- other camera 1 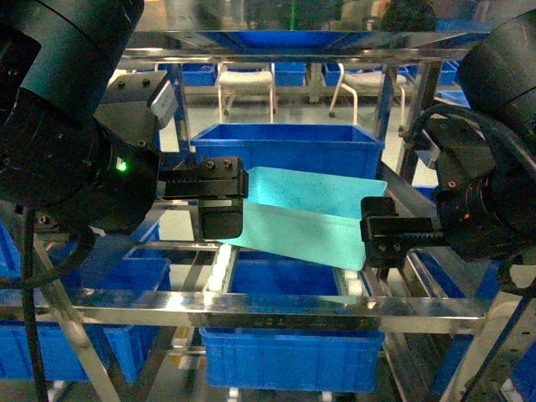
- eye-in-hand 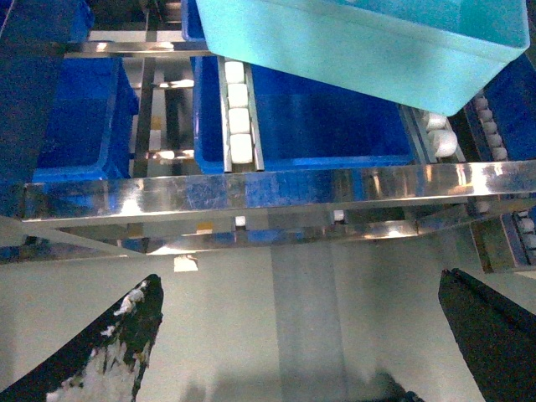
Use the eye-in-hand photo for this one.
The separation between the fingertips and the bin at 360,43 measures 30.3 centimetres.
